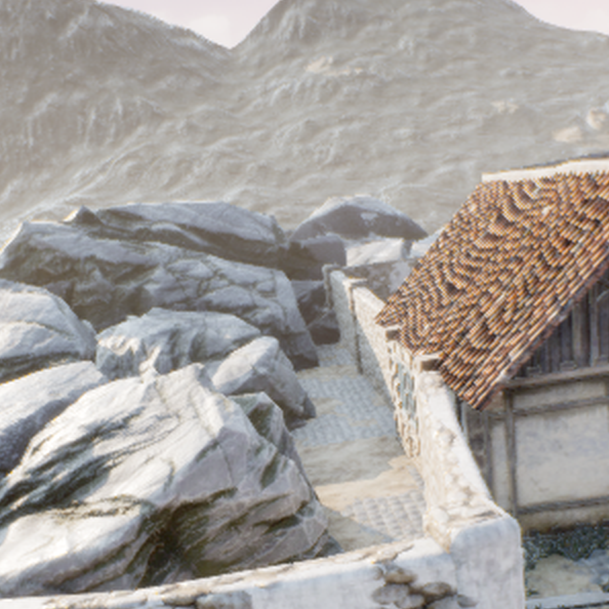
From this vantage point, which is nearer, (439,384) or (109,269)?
(439,384)

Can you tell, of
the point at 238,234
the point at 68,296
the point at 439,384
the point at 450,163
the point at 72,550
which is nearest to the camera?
the point at 72,550

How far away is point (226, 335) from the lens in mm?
20980

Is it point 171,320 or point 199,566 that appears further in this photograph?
point 171,320

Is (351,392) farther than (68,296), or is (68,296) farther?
(68,296)

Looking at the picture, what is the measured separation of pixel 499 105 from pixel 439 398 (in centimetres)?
8351

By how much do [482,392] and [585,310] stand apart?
2009mm

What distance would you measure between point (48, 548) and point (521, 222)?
1027cm

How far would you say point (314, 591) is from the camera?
19.6 ft

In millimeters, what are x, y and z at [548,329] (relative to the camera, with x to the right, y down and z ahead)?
(3410, 425, 9925)

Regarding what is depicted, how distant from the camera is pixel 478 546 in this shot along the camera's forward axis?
6.02 m

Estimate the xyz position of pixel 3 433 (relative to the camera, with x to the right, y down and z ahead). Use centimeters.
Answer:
(-599, 254, 1216)

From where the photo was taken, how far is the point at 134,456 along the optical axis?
10.8 metres

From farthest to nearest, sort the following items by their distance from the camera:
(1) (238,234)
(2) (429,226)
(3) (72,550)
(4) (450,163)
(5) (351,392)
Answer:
(4) (450,163)
(2) (429,226)
(1) (238,234)
(5) (351,392)
(3) (72,550)

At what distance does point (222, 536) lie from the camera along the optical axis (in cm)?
992

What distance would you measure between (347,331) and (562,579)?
16.4 m

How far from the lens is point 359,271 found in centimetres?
2933

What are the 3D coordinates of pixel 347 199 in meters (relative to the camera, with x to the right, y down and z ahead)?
(2.23, -5.76, 39.85)

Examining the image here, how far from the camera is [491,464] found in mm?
11164

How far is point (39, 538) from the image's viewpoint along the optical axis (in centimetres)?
926

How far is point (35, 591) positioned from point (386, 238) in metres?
30.7

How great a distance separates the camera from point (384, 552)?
6213mm

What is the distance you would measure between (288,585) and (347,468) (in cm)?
978
